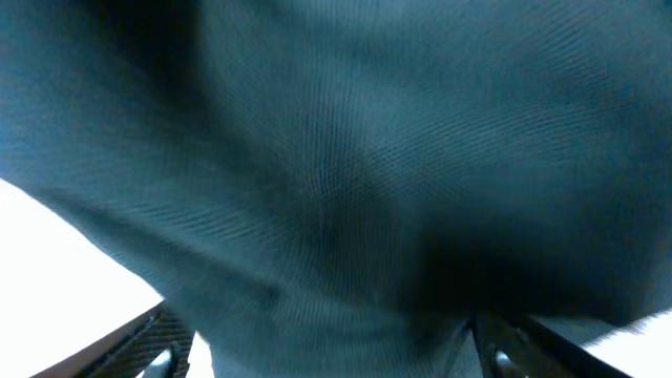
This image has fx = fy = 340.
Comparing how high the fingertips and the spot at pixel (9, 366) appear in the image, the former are higher.
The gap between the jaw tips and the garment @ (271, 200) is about 4 cm.
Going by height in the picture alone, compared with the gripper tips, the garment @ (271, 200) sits higher.
